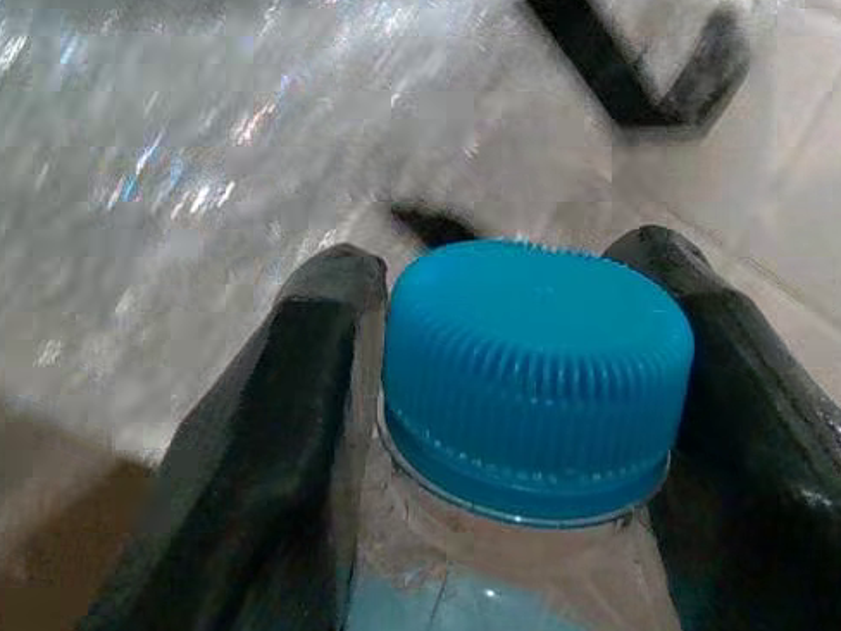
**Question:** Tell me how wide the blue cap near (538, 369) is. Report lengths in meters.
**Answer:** 0.029 m.

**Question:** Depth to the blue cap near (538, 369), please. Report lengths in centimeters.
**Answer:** 6.1 cm.

